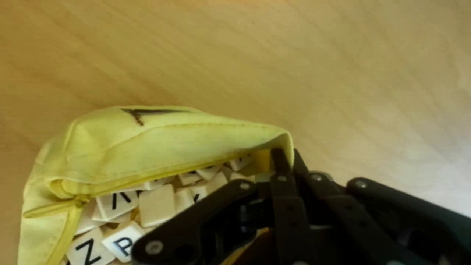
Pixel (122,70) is 0 mm above the work surface.
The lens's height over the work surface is 167 mm.
